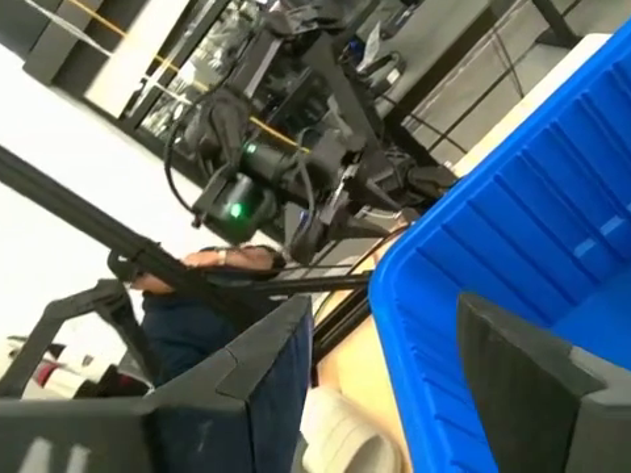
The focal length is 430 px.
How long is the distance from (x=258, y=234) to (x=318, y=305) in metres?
0.451

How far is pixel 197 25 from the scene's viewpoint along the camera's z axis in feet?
10.870

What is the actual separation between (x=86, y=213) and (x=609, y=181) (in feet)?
2.231

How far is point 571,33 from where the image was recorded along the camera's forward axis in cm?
237.4

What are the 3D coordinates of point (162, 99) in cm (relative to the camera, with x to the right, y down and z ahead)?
(-120.7, -109.1, 348.4)

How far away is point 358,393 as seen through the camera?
2.163 feet

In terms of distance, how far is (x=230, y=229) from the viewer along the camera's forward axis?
492 millimetres

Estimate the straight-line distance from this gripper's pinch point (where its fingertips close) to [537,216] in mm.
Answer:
344

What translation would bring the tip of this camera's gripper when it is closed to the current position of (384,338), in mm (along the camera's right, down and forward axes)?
(38, 64, 237)

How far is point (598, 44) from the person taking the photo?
2.269 ft

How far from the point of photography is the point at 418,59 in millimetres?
977

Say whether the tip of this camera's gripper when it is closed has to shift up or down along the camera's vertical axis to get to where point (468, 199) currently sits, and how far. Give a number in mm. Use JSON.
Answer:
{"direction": "up", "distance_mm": 53}

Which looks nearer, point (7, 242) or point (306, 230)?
point (306, 230)

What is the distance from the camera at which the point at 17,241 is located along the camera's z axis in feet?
9.489

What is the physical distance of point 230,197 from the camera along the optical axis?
1.607 feet

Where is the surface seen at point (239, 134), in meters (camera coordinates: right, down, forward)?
(-0.086, -0.118, 0.504)

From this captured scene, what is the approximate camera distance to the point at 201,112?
0.503m

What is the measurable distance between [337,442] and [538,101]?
0.667m

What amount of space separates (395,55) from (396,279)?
31.89 inches

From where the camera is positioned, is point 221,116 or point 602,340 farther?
point 221,116

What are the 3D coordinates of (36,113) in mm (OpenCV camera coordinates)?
(-2016, -891, 3238)

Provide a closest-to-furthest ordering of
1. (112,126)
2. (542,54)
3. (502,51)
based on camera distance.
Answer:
(542,54) → (502,51) → (112,126)

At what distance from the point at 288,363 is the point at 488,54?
3.582m

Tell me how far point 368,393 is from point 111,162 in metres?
3.319

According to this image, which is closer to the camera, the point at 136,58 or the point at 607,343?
the point at 607,343

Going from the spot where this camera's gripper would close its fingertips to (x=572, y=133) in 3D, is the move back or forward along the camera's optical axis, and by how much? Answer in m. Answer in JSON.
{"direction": "forward", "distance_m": 0.248}

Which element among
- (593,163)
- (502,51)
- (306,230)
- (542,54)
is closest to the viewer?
(593,163)
